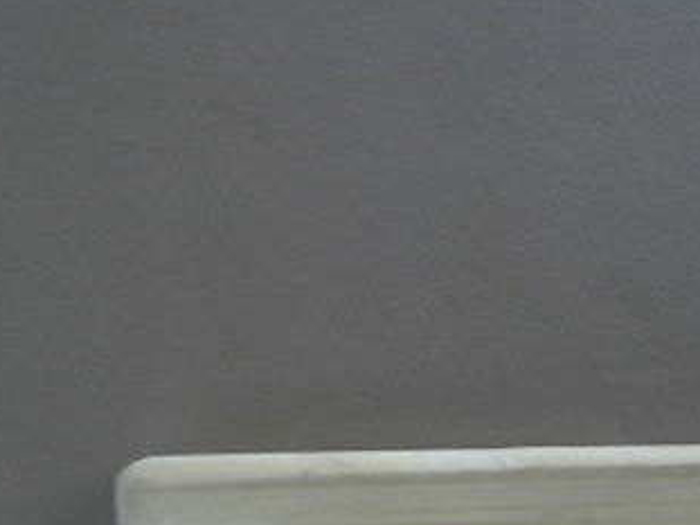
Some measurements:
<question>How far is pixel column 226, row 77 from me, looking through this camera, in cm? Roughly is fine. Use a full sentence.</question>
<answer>In camera coordinates, pixel column 226, row 77 has a depth of 20 centimeters.</answer>
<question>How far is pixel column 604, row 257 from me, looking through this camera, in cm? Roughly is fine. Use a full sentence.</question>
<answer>In camera coordinates, pixel column 604, row 257 has a depth of 20 centimeters.</answer>
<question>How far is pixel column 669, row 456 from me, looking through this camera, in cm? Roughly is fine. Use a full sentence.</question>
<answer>In camera coordinates, pixel column 669, row 456 has a depth of 18 centimeters.</answer>
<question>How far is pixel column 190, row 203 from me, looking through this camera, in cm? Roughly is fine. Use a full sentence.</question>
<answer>In camera coordinates, pixel column 190, row 203 has a depth of 20 centimeters.</answer>
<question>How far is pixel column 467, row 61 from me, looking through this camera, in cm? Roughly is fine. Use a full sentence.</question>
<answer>In camera coordinates, pixel column 467, row 61 has a depth of 20 centimeters.</answer>
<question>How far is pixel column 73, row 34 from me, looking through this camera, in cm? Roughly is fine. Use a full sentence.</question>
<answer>In camera coordinates, pixel column 73, row 34 has a depth of 20 centimeters.</answer>
